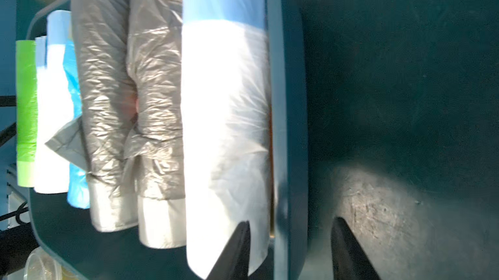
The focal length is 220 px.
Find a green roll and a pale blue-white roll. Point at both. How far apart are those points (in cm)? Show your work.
Green roll: at (25, 47), depth ≈ 22.6 cm
Pale blue-white roll: at (226, 75), depth ≈ 10.4 cm
Gap across the image ≈ 24.2 cm
Depth gap = 22.6 - 10.4 = 12.2 cm
Total distance = √(gap across the image² + depth gap²) = √(24.2² + 12.2²) = 27.1 cm
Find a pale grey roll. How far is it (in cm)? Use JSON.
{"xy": [99, 7], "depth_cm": 14.2}
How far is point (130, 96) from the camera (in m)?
0.15
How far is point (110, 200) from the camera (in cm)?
14.4
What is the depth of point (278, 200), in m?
0.10
